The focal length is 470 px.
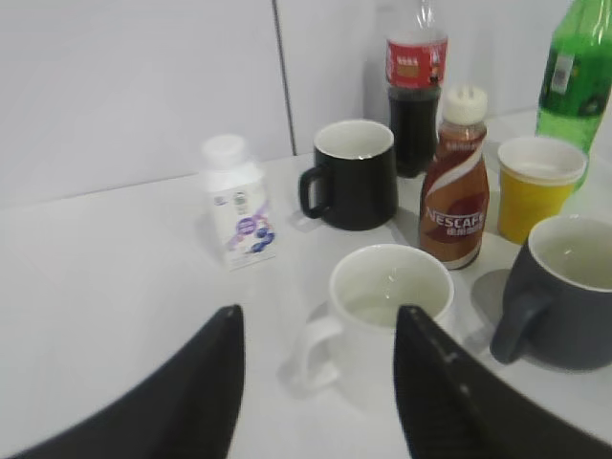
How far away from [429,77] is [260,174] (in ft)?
0.681

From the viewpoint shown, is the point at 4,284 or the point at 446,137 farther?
the point at 4,284

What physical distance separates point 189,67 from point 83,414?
36.2 cm

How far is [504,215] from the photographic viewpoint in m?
0.450

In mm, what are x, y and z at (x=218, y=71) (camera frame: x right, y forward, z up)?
(-100, 539, 162)

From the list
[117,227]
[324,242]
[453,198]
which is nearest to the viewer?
[453,198]

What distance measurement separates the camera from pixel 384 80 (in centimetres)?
59.1

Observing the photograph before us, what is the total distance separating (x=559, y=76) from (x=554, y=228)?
171 millimetres

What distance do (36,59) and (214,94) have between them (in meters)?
0.183

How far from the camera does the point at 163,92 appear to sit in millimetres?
538

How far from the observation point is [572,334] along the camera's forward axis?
30.8 centimetres

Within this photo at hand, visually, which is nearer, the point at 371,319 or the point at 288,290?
the point at 371,319

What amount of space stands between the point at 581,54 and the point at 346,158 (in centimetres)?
22.7

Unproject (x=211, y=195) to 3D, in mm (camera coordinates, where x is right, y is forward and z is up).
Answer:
(-81, 404, 15)

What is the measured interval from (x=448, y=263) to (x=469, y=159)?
10.1 centimetres

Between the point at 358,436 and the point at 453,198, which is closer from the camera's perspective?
the point at 358,436

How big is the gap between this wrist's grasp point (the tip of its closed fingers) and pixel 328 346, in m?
0.214

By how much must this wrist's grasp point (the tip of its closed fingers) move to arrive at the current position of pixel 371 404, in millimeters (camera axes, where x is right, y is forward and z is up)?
(42, 201, -95)

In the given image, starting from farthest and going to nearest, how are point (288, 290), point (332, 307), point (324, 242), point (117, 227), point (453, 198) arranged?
point (117, 227)
point (324, 242)
point (288, 290)
point (453, 198)
point (332, 307)

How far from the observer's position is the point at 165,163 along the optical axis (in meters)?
0.587

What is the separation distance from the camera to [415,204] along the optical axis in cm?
51.3

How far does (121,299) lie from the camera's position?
0.432m

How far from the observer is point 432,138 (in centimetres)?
53.2

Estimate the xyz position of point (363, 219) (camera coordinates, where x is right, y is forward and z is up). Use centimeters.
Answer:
(5.8, 47.2, -0.6)

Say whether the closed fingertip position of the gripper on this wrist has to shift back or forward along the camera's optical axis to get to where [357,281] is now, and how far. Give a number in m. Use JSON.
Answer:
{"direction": "forward", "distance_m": 0.214}

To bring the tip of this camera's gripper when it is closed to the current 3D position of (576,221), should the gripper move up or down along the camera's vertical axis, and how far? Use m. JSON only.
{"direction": "up", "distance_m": 0.029}

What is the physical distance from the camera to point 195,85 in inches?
21.34
